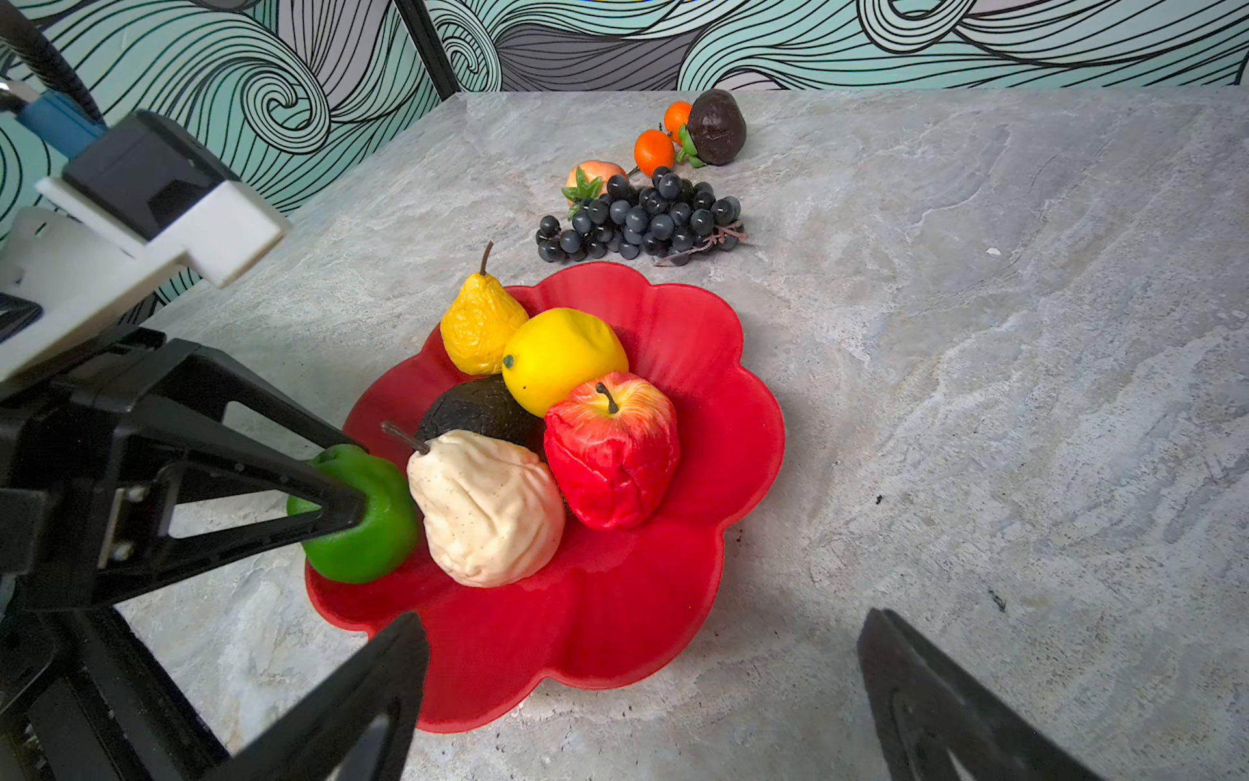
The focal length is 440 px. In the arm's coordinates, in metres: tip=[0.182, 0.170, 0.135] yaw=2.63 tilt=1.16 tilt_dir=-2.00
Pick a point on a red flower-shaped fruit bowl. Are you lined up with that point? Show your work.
Red flower-shaped fruit bowl: pixel (710, 378)
Going straight down, the gripper lands at: (691, 704)
Error right in the image ≈ 0.026 m
Error up in the image ≈ 0.146 m
Image right, in the arm's axes = (cos(yaw), sin(yaw)) = (cos(2.63), sin(2.63)) = (-0.872, 0.490)
Image up, in the arm's axes = (-sin(yaw), cos(yaw)) = (-0.490, -0.872)
Move = error right × image right + error up × image up = 0.026 × (-0.872, 0.490) + 0.146 × (-0.490, -0.872) = (-0.094, -0.115) m
Goal = tip + move = (0.182, 0.170) + (-0.094, -0.115) = (0.088, 0.055) m
Length of the move = √((-0.094)² + (-0.115)²) = 0.149 m
Lined up (within 0.02 m)? 0.149 ≥ 0.02, so no
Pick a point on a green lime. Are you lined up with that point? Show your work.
Green lime: pixel (368, 521)
Going straight down, the gripper lands at: (691, 704)
Error right in the image ≈ -0.135 m
Error up in the image ≈ 0.061 m
Image right, in the arm's axes = (cos(yaw), sin(yaw)) = (cos(2.63), sin(2.63)) = (-0.872, 0.490)
Image up, in the arm's axes = (-sin(yaw), cos(yaw)) = (-0.490, -0.872)
Move = error right × image right + error up × image up = -0.135 × (-0.872, 0.490) + 0.061 × (-0.490, -0.872) = (0.088, -0.119) m
Goal = tip + move = (0.182, 0.170) + (0.088, -0.119) = (0.270, 0.051) m
Length of the move = √(0.088² + (-0.119)²) = 0.148 m
Lined up (within 0.02 m)? 0.148 ≥ 0.02, so no
